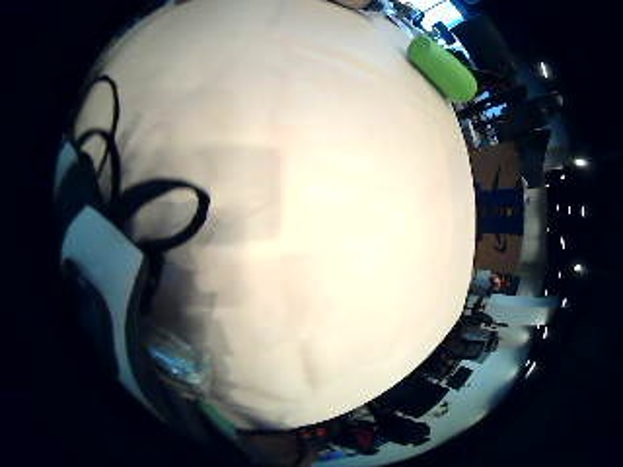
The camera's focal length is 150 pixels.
how far apart the point at (283, 251) and the point at (277, 135)
a: 12.1 cm
b: 7.4 cm
c: 4.5 cm
a
How much farther into the scene does the point at (425, 283) lie than the point at (248, 323)?
a: 12.8 cm
b: 7.8 cm
b
What's the range from the camera to the point at (277, 135)?
a: 14.7 cm
b: 25.7 cm
c: 8.4 cm
d: 4.8 cm
a
Report the depth value at the point at (283, 251).
a: 13.6 cm
b: 8.4 cm
a
What distance is the point at (265, 123) from the camera at?
a: 14.5 cm
b: 22.1 cm
a
What distance is the point at (277, 158) from the camera at?
a: 14.5 cm
b: 54.5 cm
c: 35.0 cm
d: 22.5 cm
a
Compute the depth of the point at (215, 187) in camera coordinates.
a: 12.1 cm
b: 5.8 cm
a
